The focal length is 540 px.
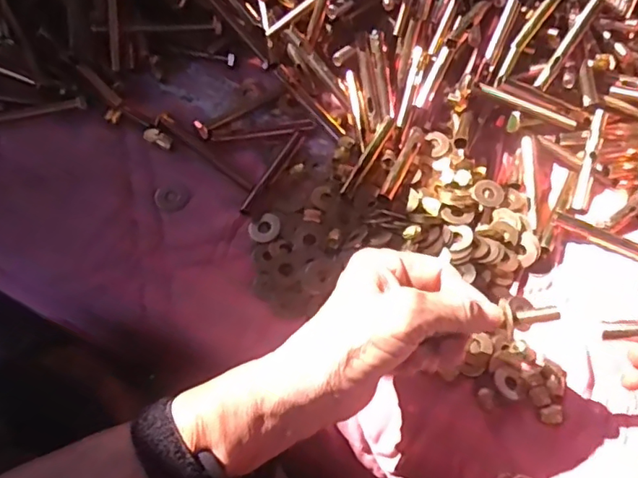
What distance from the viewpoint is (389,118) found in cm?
43.9

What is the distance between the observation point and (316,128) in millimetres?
454

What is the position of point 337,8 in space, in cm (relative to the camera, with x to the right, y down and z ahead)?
(1.5, -18.7, 44.3)

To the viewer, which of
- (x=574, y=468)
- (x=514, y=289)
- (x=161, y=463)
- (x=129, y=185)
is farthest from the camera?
(x=129, y=185)

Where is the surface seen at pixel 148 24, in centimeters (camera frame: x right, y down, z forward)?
(-14.5, -18.3, 47.8)

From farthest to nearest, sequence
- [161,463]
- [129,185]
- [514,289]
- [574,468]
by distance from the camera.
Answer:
[129,185] → [514,289] → [574,468] → [161,463]

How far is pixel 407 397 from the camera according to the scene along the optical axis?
352mm

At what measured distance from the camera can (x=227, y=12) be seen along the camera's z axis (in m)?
0.478

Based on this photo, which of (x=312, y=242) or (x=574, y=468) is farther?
(x=312, y=242)

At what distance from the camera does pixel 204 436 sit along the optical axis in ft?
0.844

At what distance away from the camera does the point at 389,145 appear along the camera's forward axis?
1.445ft

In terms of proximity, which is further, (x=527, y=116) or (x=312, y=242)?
(x=527, y=116)

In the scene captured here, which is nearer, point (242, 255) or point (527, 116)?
point (242, 255)

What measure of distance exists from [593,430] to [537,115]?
25.1 cm

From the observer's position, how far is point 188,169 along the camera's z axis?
43.5 centimetres

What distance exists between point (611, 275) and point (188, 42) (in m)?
0.412

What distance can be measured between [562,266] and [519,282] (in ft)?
0.136

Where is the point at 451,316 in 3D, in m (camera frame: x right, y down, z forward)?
(0.066, 0.038, 0.261)

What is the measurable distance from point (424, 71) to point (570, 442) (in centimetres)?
30.0

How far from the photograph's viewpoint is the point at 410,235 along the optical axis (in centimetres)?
38.7

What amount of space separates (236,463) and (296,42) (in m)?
0.337

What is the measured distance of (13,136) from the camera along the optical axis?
1.440 ft
